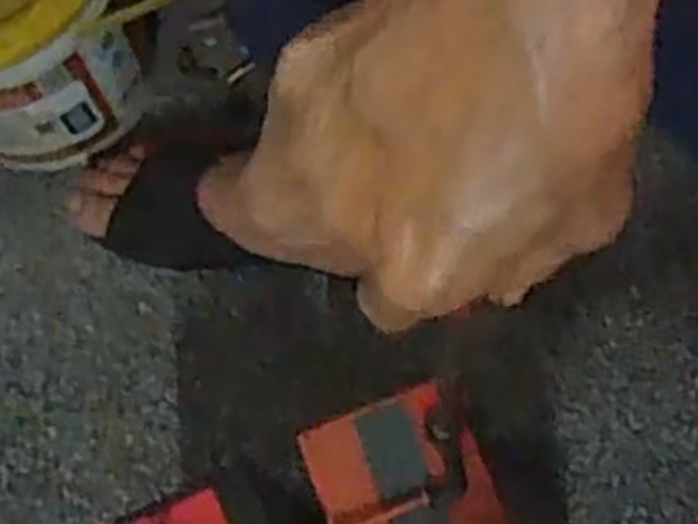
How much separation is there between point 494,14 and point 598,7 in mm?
22

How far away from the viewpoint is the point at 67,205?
67.9 cm

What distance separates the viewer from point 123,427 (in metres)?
0.65

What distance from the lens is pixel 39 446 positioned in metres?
0.65

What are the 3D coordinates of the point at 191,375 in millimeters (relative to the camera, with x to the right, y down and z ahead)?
(-97, 71, 655)

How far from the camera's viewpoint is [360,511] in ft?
1.48

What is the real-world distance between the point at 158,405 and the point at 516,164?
46.4 centimetres

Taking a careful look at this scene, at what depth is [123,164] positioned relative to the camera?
2.207 feet

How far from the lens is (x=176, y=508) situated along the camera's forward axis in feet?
1.50

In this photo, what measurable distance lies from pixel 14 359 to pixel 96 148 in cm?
14.6

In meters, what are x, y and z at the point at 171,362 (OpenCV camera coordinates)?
(-0.111, 0.063, 0.661)

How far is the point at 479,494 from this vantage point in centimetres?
45.4

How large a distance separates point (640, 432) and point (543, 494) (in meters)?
0.07

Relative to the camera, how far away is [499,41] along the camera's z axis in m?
0.22

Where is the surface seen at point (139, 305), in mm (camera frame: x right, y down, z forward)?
(-134, 28, 677)

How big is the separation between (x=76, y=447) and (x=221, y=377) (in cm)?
9.8

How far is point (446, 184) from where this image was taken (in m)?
0.23

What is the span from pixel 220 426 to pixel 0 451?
136 millimetres
